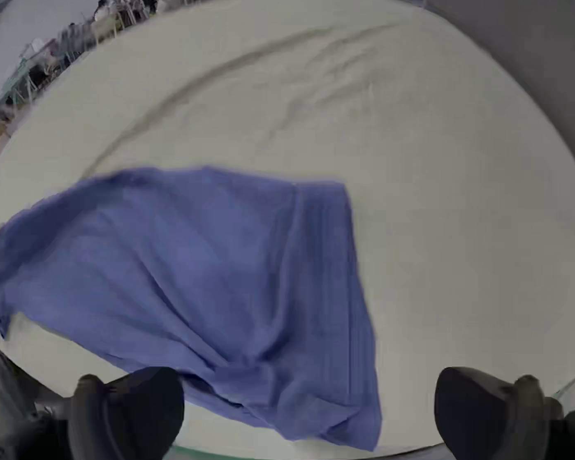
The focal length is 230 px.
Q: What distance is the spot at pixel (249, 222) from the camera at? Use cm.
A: about 18.4 cm
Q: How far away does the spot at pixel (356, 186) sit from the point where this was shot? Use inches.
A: about 7.6 in
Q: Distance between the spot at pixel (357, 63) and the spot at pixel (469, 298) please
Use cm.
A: about 35.4 cm
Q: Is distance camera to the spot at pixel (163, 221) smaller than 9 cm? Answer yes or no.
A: no
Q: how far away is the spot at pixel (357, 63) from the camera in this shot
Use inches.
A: about 11.8 in
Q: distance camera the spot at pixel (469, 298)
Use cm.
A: about 14.6 cm
